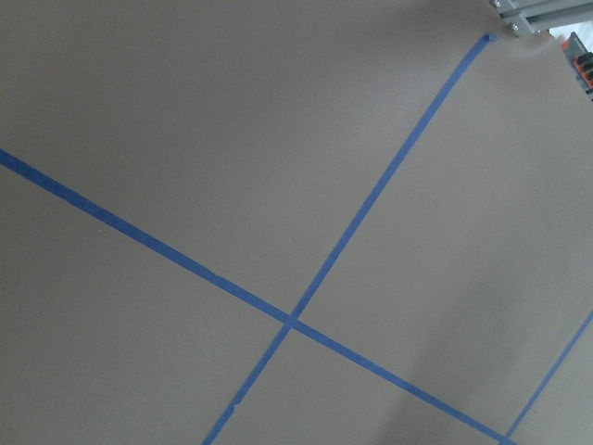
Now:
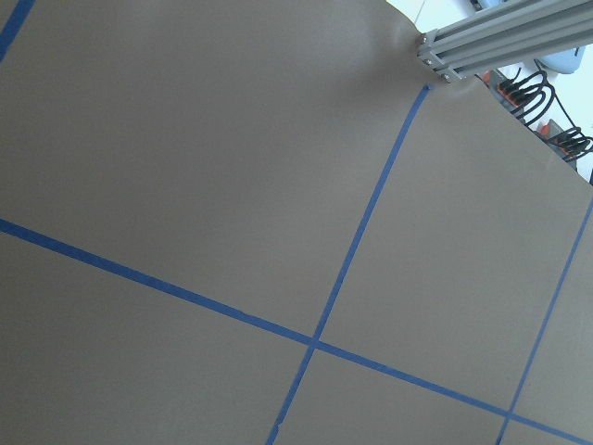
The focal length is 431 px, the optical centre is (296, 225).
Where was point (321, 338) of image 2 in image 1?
[300, 318]
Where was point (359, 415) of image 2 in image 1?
[331, 411]
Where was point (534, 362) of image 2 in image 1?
[547, 387]
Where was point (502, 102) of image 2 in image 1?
[577, 79]
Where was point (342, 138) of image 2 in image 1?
[368, 82]
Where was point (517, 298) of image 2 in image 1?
[544, 312]
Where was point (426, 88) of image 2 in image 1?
[486, 38]
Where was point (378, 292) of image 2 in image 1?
[379, 277]
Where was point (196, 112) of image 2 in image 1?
[186, 14]
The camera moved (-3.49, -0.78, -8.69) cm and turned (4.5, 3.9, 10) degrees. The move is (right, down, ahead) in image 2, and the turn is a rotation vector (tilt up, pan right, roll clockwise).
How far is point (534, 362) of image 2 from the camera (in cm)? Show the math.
Same point in image 1: (547, 387)
Lens distortion: small
Corrected for the turn = (547, 387) rotated by (-4.5, -3.9, -10) degrees = (542, 376)
Shift in y = 376 - 362 = 14 px
Pixels from centre = 376 - 225 = 151 px
Depth = (focal length * move down - pixels from centre * move ahead) / shift = (431 * (-0.78) - 151 * (-8.69)) / 14 = (-336.18 - (-1312.19)) / 14 = 976.01 / 14 = 69.7 cm
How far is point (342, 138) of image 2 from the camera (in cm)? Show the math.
Same point in image 1: (368, 82)
Lens distortion: small
Corrected for the turn = (368, 82) rotated by (-4.5, -3.9, -10) degrees = (315, 112)
Shift in x = 315 - 342 = -27 px
Pixels from centre = 315 - 296 = 19 px
Depth = (focal length * move right - pixels from centre * move ahead) / shift = (431 * (-3.49) - 19 * (-8.69)) / (-27) = (-1504.19 - (-165.11)) / (-27) = -1339.08 / (-27) = 49.6 cm
